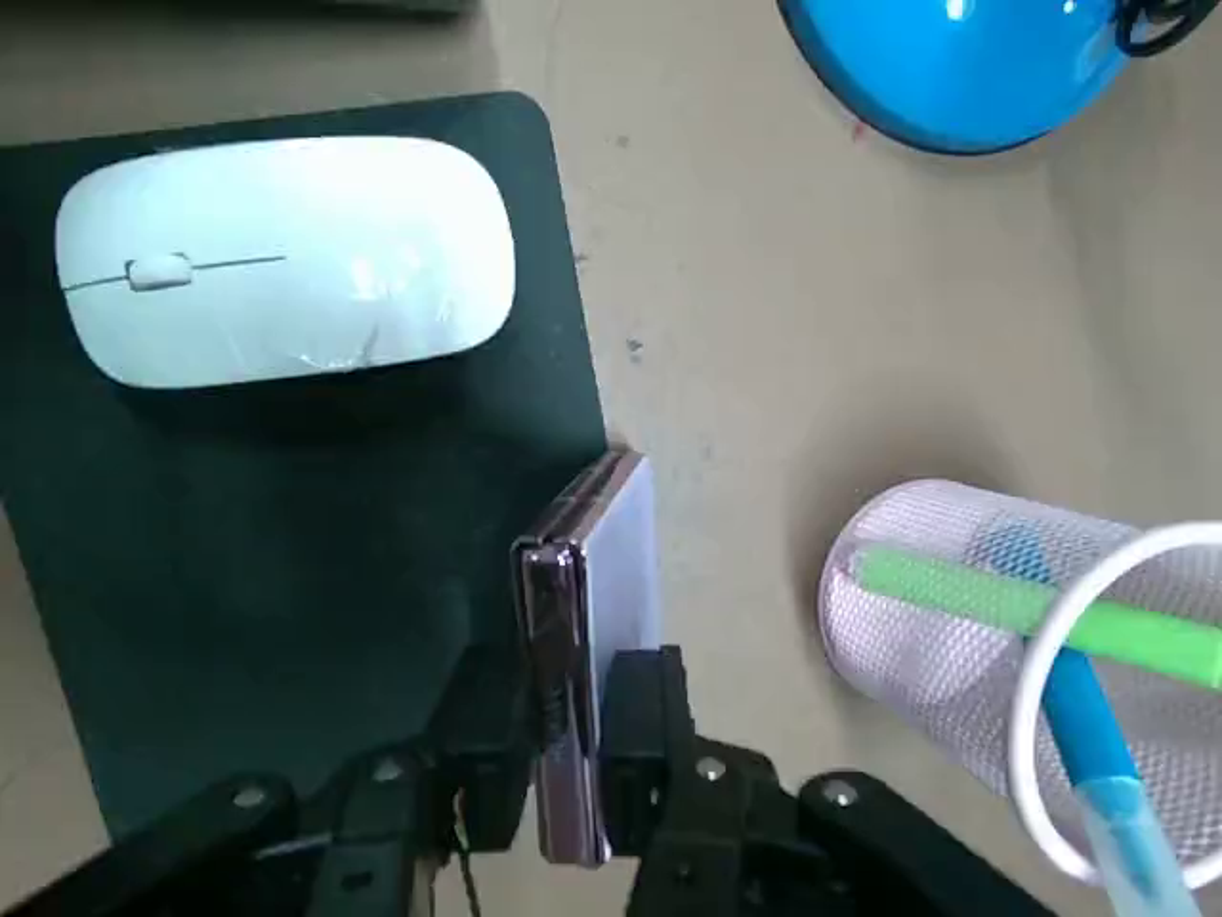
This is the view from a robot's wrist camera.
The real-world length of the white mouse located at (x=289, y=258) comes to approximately 11 centimetres.
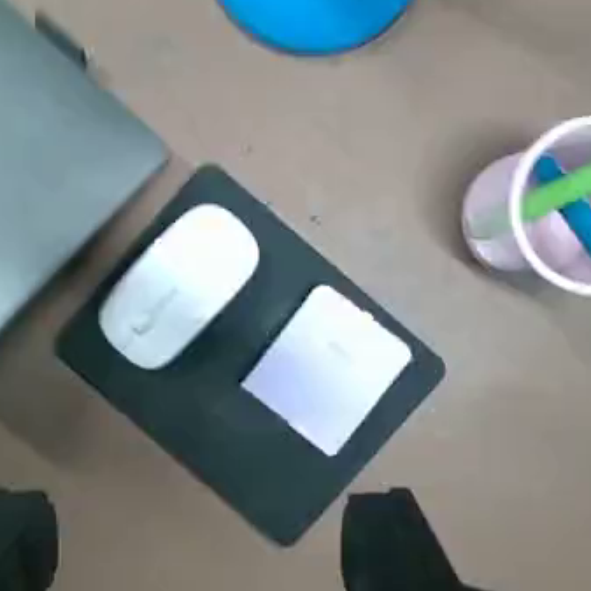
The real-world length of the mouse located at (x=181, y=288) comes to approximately 11 centimetres.
